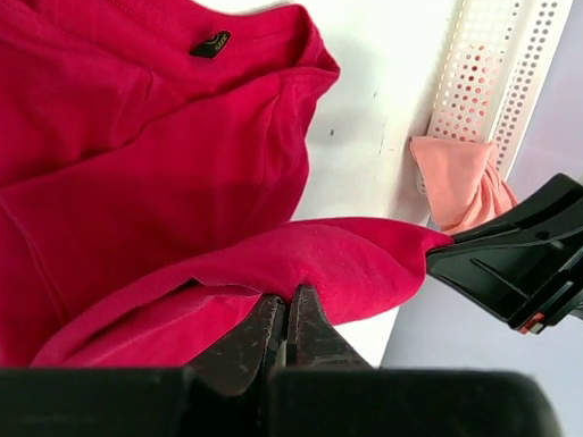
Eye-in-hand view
Tell me by how much the spot at pixel (376,152) is farther from the camera than the spot at pixel (263,131). Report lengths in inches. Tell me briefly.
Answer: Around 7.7 inches deeper.
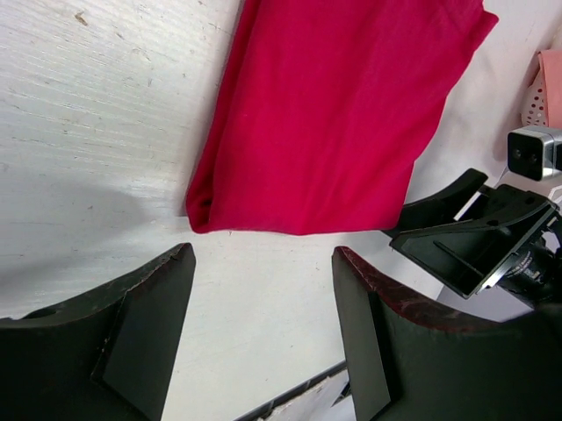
Tell me by how much the spot at pixel (480,304) is farther from the camera than the spot at pixel (277,105). Report lengths in inches. Tell me briefly.
Answer: Around 22.6 inches deeper.
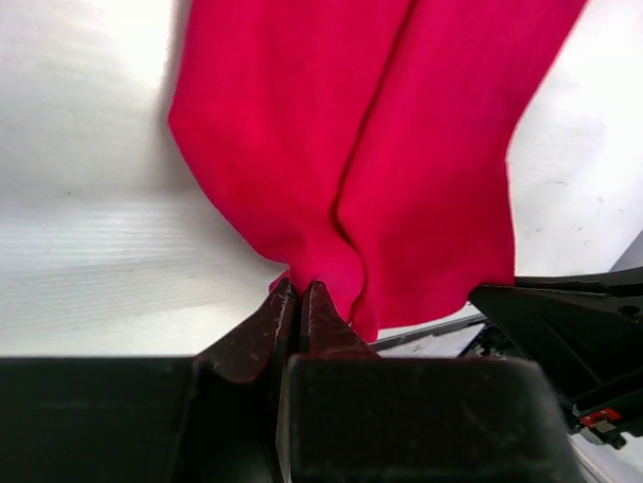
Tell me by how much the spot at pixel (431,4) is farther from the camera than the spot at pixel (362,476). Report lengths in inches. Tell me briefly.
Answer: Around 5.9 inches deeper.
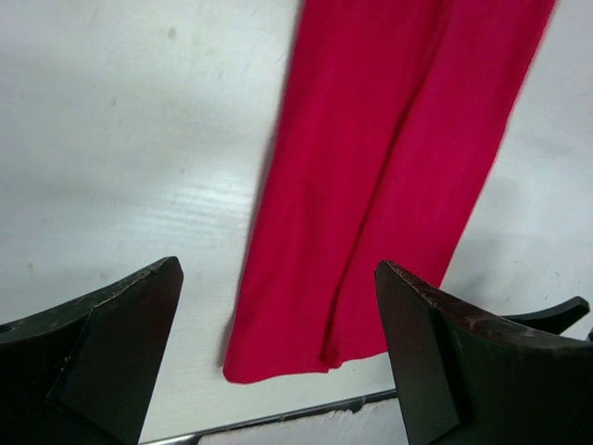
Tell me by how much the spot at pixel (338,328) is farther from the camera than the spot at pixel (413,59). Report lengths in inches. Tell me briefly.
Answer: Around 2.2 inches deeper.
